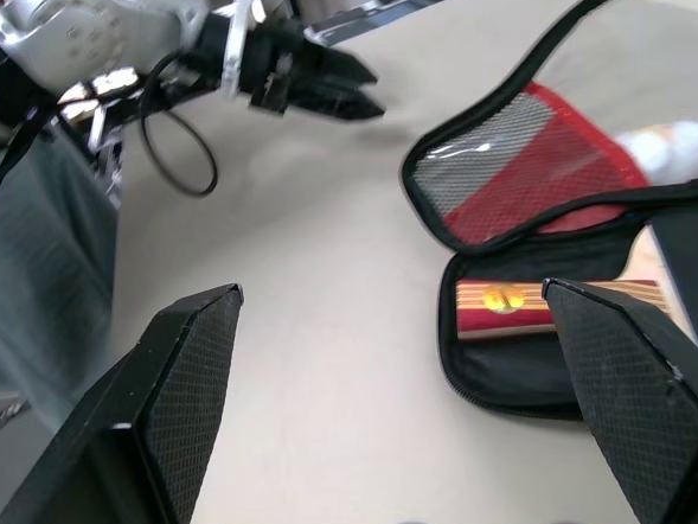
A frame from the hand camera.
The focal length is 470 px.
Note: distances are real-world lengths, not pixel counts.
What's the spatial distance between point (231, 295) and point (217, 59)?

About 0.29m

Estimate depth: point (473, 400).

About 0.22m

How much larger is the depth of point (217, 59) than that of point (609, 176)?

About 0.07m

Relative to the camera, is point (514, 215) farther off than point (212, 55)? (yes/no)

No

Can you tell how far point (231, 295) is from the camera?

About 0.10m

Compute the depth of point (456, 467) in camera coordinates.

About 0.21m

